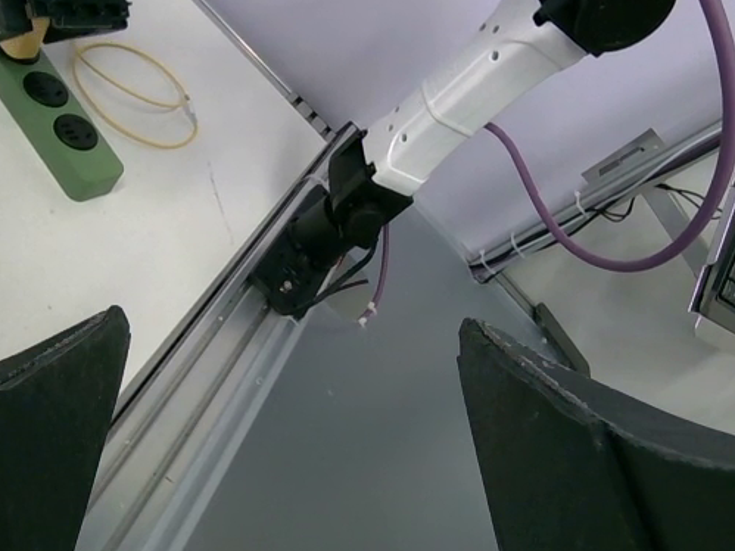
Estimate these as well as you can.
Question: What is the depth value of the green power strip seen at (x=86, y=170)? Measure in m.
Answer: 0.475

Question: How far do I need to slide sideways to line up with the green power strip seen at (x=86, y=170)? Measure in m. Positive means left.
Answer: 0.187

